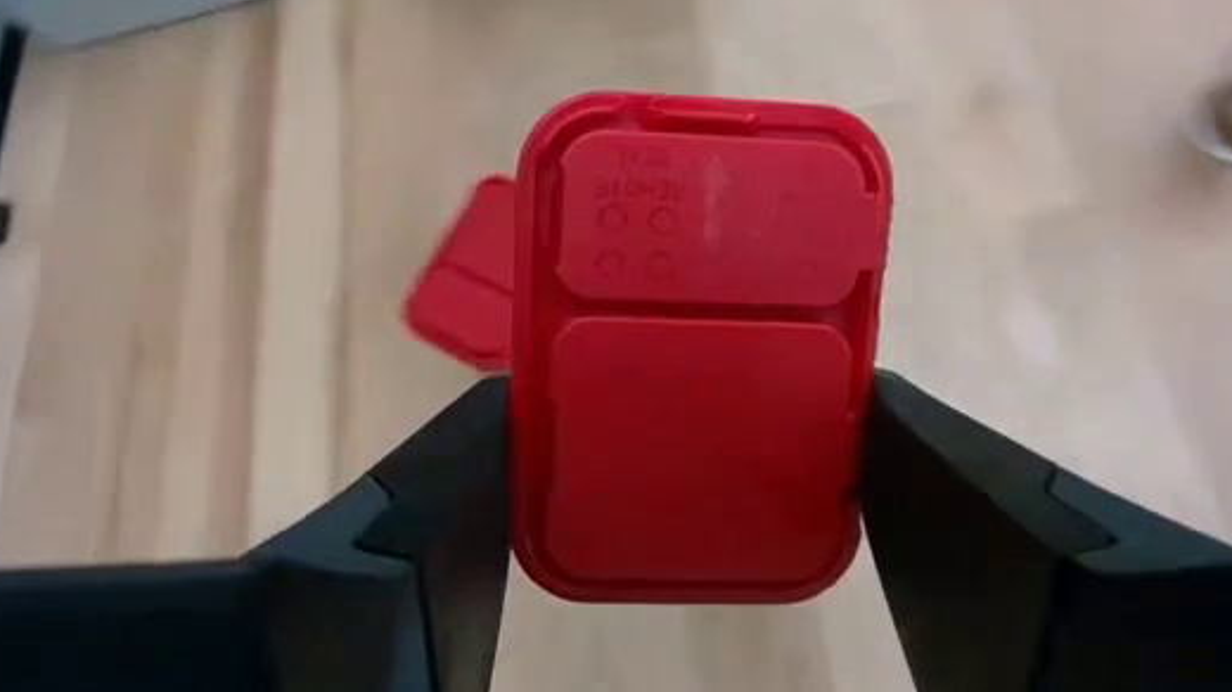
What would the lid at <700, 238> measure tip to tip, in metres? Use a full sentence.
The length of the lid at <700, 238> is about 0.063 metres.

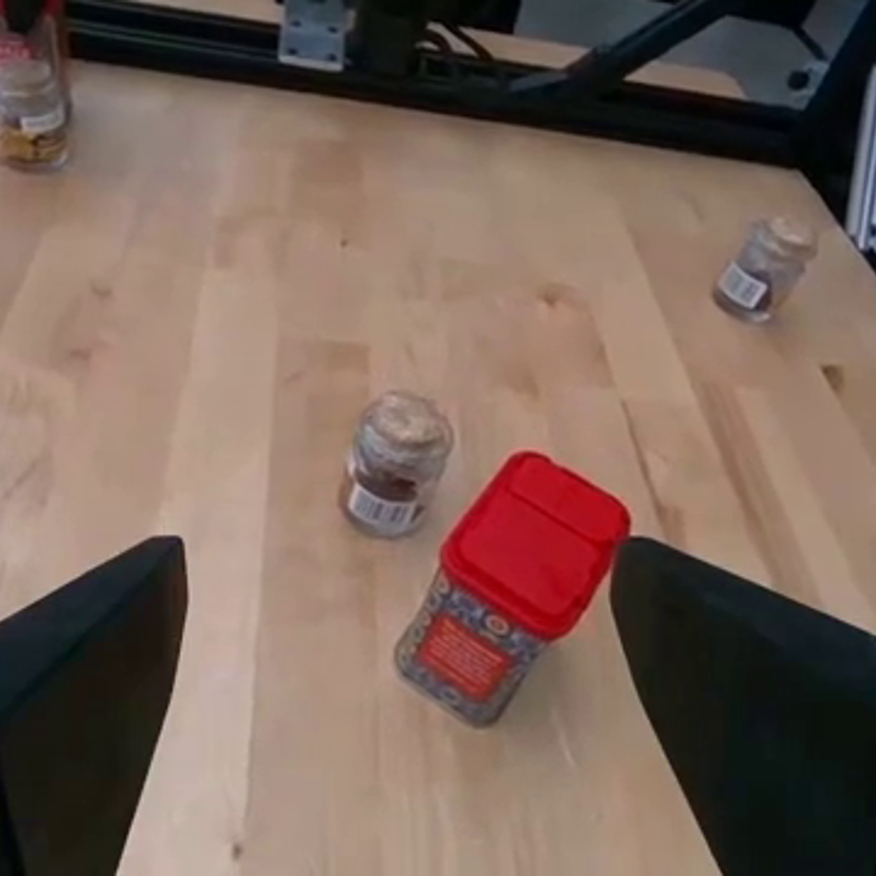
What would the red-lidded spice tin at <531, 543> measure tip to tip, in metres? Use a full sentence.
The length of the red-lidded spice tin at <531, 543> is about 0.098 metres.

